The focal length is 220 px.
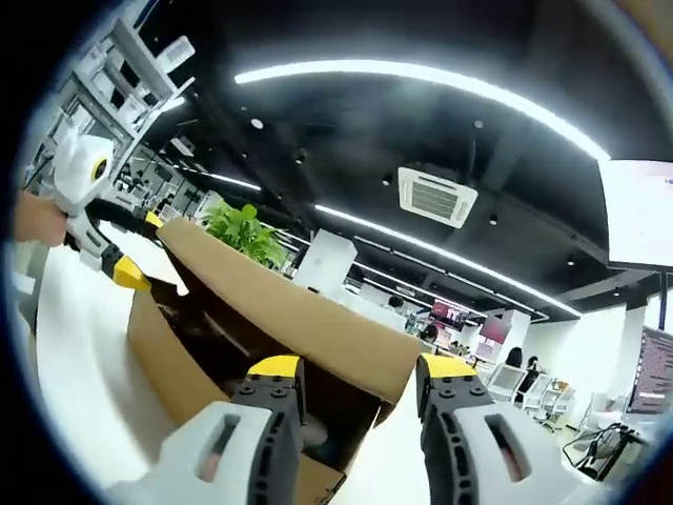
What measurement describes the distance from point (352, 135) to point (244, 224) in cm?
222.5

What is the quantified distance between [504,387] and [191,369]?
306.3 centimetres

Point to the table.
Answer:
[74,347]

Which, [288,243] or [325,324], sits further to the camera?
[288,243]

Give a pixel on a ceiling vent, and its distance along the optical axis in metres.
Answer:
[431,196], 2.509 metres

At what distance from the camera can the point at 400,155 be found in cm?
242.0

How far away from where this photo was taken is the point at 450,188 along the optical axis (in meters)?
2.219

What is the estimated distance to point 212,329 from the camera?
0.252 meters

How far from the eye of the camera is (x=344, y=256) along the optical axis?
521.6 cm

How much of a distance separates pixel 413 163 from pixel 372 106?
86.1 cm

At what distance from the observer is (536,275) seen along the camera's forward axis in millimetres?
3061

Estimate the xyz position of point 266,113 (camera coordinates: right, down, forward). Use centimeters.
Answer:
(-122.6, -205.5, 250.4)

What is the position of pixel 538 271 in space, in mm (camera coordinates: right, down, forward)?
(3391, 278, 2950)

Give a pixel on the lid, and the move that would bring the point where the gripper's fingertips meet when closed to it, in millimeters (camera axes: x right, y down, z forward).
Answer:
[284,301], offset (-52, -29, -2)

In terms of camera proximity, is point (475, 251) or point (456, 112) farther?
point (475, 251)

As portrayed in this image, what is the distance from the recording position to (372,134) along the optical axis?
7.505 feet

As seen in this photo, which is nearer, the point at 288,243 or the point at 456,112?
the point at 456,112

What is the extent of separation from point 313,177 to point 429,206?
6.694ft

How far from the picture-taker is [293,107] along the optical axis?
89.89 inches

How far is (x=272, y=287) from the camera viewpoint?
13.3cm

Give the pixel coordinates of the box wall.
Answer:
(168, 354)
